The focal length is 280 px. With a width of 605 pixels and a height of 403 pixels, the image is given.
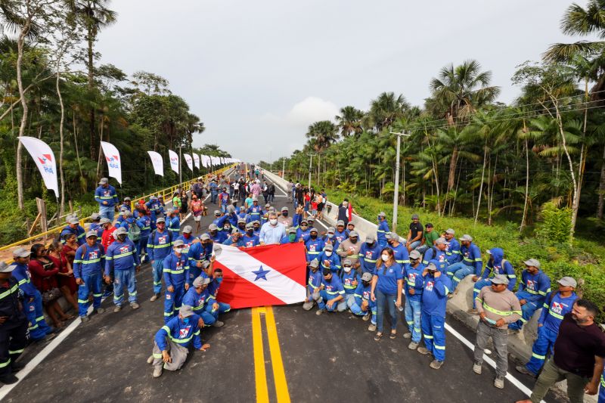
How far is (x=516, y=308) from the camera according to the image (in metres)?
4.62

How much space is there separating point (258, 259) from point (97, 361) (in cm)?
355

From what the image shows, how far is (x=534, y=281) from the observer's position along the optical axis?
562cm

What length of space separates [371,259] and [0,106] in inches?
1180

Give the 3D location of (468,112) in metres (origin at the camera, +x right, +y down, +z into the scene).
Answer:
(13.78, -7.41, 23.50)

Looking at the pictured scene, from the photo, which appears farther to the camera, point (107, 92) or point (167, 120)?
point (167, 120)

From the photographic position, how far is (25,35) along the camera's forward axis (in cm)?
1688

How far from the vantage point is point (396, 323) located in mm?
6176

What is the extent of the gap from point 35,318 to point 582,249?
2095cm

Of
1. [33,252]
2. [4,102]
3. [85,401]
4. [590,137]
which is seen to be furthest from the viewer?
[4,102]

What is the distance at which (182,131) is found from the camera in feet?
156

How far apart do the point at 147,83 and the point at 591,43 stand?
45.2m

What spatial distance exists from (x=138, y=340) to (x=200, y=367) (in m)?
1.65

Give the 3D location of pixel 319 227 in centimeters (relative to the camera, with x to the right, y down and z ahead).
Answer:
(101, 152, 1678)

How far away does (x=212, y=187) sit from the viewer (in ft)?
70.8

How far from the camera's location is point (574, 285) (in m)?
4.45

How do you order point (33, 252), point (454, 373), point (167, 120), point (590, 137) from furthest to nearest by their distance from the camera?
point (167, 120) > point (590, 137) > point (33, 252) > point (454, 373)

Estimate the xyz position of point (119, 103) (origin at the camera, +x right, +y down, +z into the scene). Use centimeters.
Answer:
(-1856, -992, 2878)

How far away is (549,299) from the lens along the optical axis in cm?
489

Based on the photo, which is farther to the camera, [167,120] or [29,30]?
[167,120]

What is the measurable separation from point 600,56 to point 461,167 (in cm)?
1386

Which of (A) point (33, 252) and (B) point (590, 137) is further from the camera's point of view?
(B) point (590, 137)

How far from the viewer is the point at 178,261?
20.1 ft
